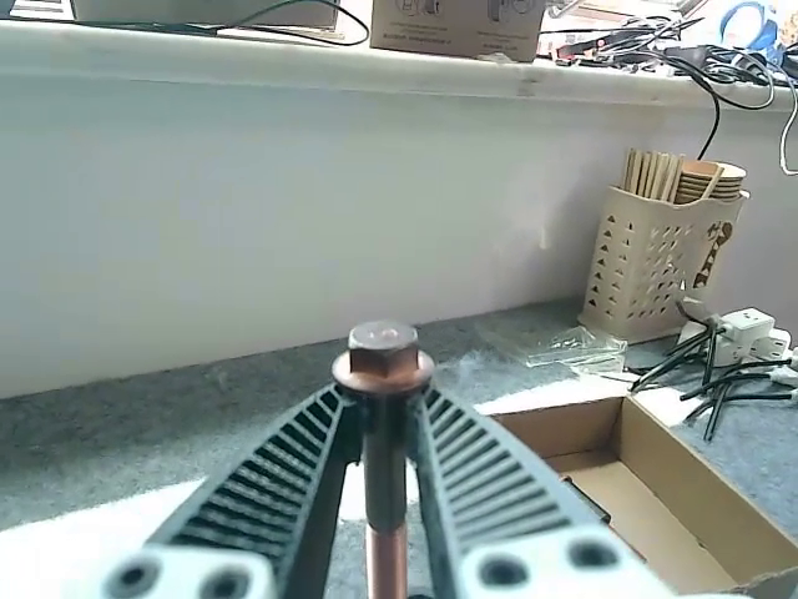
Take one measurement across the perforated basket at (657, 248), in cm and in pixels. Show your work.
True size ≈ 15.0 cm
Edge pixels: (640, 340), (675, 205)
Size in the image = √((675 − 640)² + (340 − 205)²) = 139 px
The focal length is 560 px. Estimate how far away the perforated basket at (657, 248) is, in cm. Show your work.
Distance = focal length × true size ÷ size in the image = 560 × 15.0 ÷ 139 = 60.4 cm
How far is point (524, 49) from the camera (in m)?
0.557
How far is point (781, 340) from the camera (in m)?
0.586
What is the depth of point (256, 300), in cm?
50.5
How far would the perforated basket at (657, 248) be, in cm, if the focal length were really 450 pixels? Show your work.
Distance = focal length × true size ÷ size in the image = 450 × 15.0 ÷ 139 = 48.6 cm
